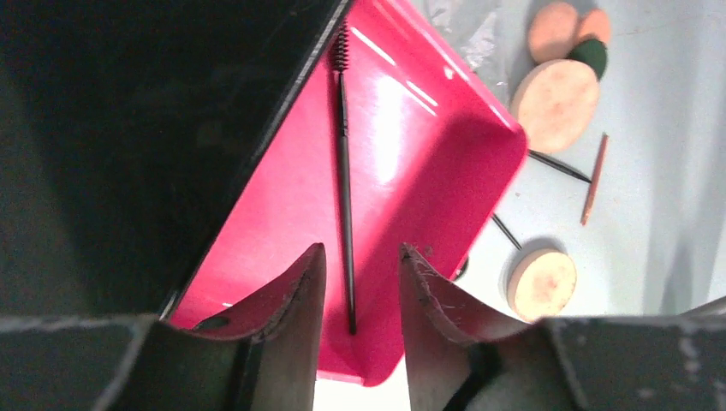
Depth reading at the thin black brush stick at 344,171, in cm? 19.4
Pixel 243,288 — depth, in cm? 18.8
Work out how far pixel 591,210 is from the camera's viewpoint. [cm] 42.3
What's the depth to pixel 144,115, in cm? 10.5
I need to know which of pixel 402,76 and pixel 479,162 is farther from the camera. pixel 479,162
How far back from the lens is pixel 452,120, in cm? 21.6
Less than 42 centimetres between the lens and pixel 435,192? Write 1 for yes and 0 for no. 1
